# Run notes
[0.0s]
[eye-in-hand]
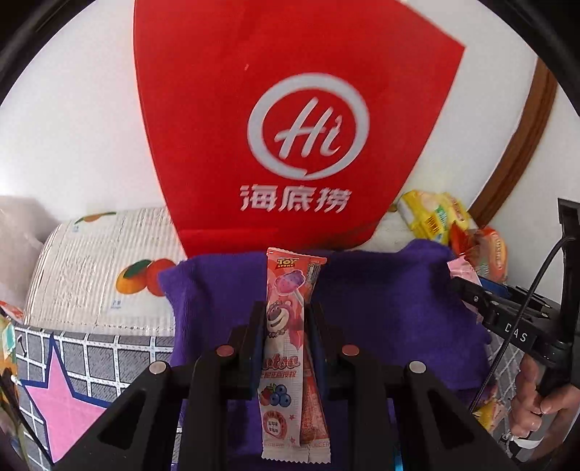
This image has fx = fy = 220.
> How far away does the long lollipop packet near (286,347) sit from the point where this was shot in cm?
9.4 cm
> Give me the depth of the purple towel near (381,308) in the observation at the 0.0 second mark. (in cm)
22.6 cm
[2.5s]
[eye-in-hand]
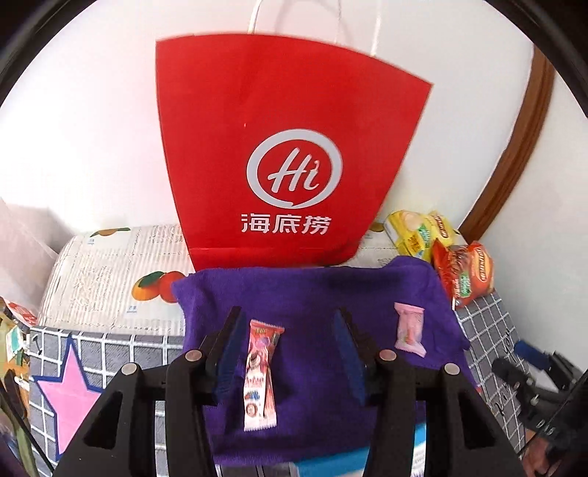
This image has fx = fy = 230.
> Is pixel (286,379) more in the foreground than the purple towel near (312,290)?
yes
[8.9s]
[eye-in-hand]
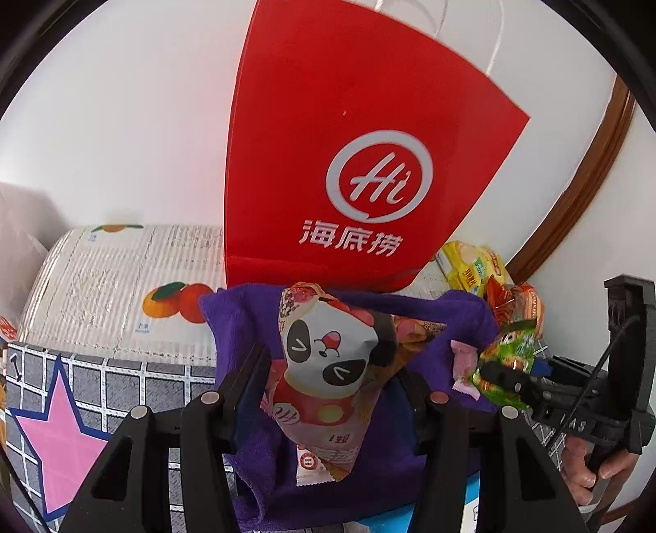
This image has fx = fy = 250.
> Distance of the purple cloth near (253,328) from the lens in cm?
21.2 cm
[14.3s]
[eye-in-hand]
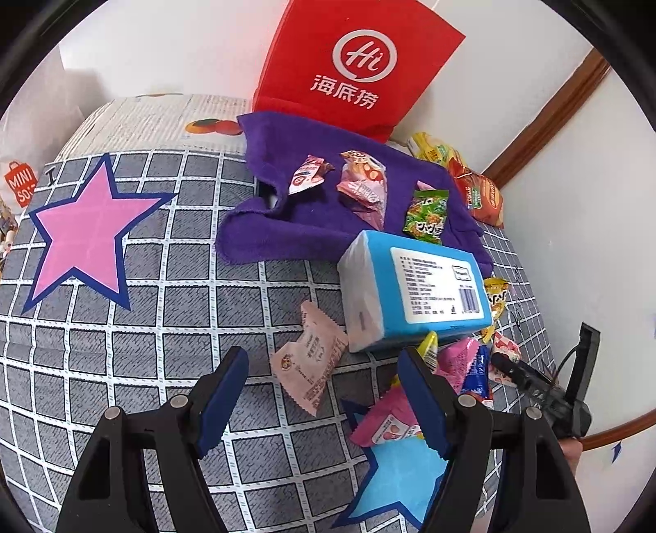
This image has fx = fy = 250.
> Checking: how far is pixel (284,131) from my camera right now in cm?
28.1 cm
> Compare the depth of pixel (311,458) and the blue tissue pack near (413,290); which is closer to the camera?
pixel (311,458)
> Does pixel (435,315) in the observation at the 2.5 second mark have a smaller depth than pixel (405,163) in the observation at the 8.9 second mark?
no
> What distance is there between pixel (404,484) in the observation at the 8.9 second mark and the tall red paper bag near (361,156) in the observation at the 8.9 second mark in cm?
27.7 cm
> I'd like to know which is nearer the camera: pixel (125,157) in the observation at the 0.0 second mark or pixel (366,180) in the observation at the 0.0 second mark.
pixel (366,180) in the observation at the 0.0 second mark
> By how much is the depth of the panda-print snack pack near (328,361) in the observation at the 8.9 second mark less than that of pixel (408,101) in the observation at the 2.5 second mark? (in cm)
5.6 cm
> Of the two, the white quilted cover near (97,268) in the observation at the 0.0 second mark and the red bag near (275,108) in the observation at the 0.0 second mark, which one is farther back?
the white quilted cover
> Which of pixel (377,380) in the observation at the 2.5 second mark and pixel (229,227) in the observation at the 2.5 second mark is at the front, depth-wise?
pixel (377,380) in the observation at the 2.5 second mark
